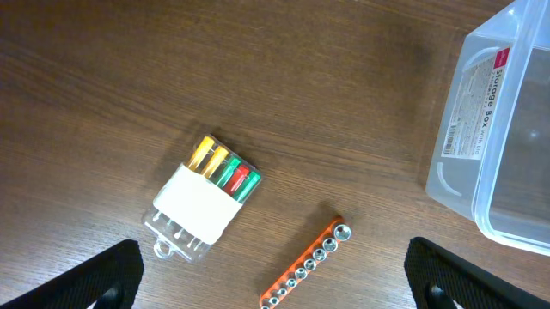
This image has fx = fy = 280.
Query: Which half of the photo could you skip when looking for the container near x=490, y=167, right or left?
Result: Left
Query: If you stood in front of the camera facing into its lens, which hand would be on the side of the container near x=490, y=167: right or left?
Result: Left
